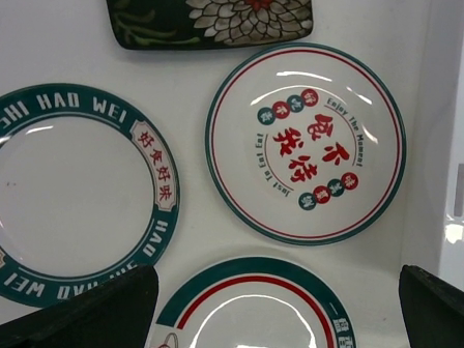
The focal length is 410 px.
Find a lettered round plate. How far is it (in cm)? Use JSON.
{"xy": [305, 136], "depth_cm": 40.7}
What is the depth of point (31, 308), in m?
0.347
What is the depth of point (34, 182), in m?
0.360
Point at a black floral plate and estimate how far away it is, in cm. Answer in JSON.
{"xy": [157, 11], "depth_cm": 37.9}
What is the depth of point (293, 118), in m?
0.406
